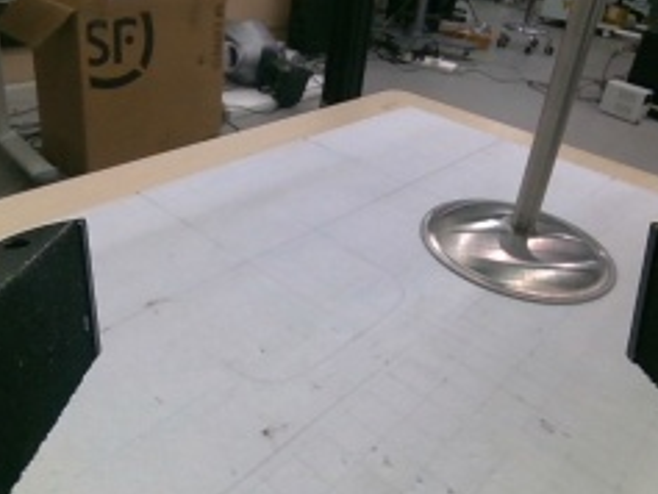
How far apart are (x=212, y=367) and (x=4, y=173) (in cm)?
175.8

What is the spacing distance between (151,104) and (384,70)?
185.2cm

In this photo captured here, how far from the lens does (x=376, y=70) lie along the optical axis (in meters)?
3.354

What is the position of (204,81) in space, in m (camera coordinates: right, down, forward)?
(-0.415, -0.548, 1.956)

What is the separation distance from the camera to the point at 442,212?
20.11 inches

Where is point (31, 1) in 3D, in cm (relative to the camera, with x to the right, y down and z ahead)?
(-81.6, -67.4, 158.0)

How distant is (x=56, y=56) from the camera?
5.418ft

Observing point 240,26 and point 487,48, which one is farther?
point 487,48

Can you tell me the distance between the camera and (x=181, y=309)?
14.50 inches

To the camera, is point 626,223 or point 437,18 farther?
point 437,18

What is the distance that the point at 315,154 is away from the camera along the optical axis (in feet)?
1.958

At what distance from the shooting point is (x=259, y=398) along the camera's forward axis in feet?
1.035

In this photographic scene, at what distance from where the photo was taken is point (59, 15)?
5.040ft

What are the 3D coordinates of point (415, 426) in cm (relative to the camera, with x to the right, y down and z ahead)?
(4.3, 9.1, 31.3)

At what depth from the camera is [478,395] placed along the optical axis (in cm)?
33.8

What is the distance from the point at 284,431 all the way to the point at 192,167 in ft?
1.051

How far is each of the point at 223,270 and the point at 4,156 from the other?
1.777m

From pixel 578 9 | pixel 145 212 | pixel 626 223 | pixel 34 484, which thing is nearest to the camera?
pixel 34 484

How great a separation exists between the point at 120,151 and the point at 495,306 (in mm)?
1630

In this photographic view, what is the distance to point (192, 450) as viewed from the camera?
0.281m

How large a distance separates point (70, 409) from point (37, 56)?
174.9 centimetres

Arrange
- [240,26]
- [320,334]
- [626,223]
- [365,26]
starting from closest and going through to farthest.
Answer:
[320,334] < [626,223] < [365,26] < [240,26]
